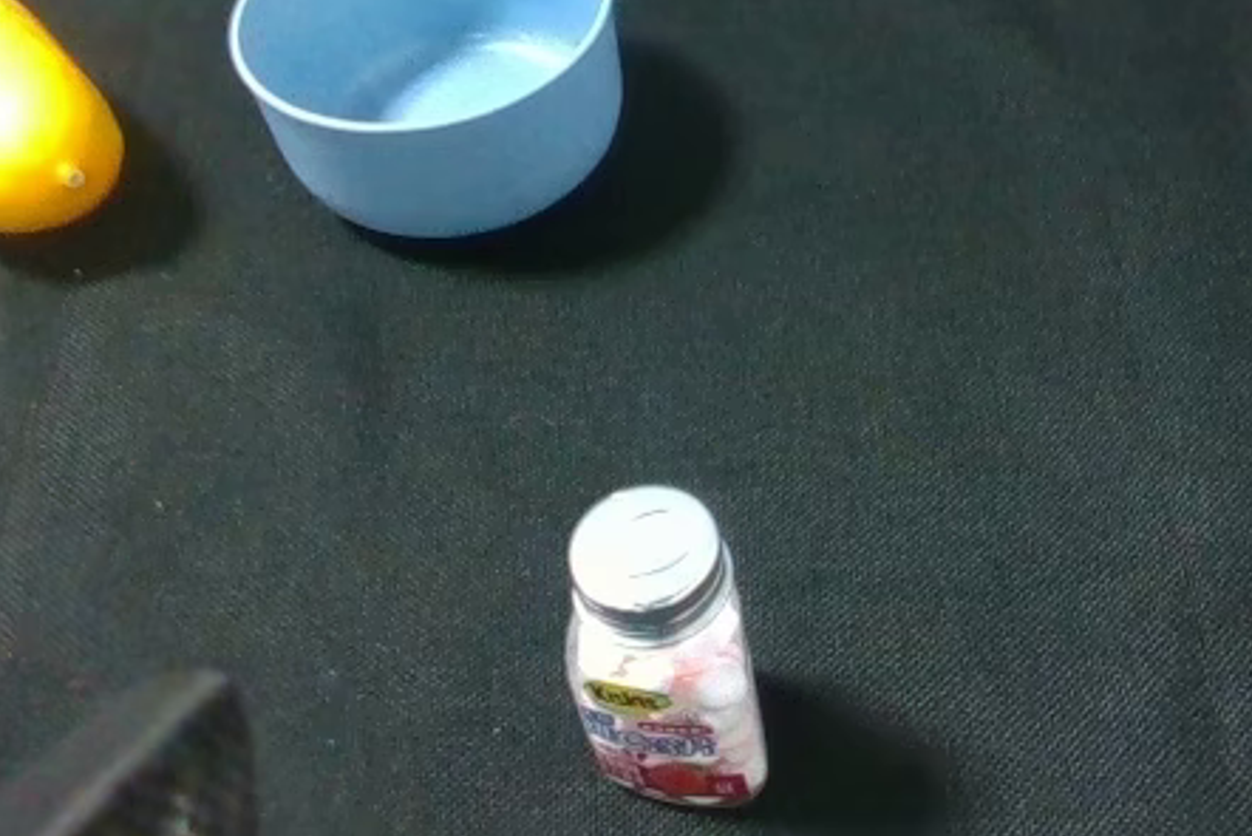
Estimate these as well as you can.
Input: Would it be a mistake to say the bowl at (423, 43) is bigger than the bottle cap at (644, 554)?
Output: no
Input: Which side edge, left or right, could the bowl at (423, 43) reach only after the longer sideways trip?
Output: right
